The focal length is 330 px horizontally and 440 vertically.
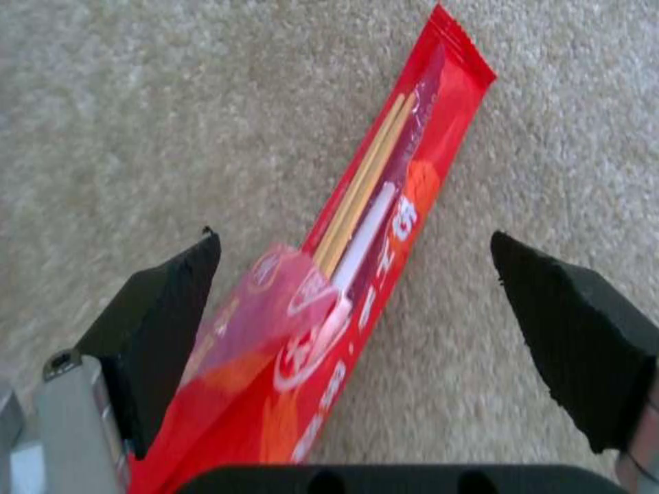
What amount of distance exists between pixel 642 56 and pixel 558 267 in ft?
0.607

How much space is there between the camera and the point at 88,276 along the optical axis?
0.153 meters

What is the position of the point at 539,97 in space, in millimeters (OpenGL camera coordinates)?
(120, 63, -189)

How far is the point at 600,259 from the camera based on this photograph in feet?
0.573

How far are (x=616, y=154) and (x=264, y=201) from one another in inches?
7.70

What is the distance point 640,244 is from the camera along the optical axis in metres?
0.177

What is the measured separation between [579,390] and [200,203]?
0.155 m

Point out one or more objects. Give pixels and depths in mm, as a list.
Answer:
- red wrapper (371,227): 142 mm

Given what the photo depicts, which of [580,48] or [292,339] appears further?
[580,48]

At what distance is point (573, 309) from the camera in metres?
0.085

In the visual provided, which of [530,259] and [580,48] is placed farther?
[580,48]

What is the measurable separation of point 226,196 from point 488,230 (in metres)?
0.134

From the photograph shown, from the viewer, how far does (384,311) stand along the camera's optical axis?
0.526ft

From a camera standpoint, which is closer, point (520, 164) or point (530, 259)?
point (530, 259)

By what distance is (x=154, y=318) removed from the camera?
0.083 meters

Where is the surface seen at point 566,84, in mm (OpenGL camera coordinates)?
(137, 70, -192)

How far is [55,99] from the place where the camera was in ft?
0.543

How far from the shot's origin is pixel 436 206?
0.566 feet
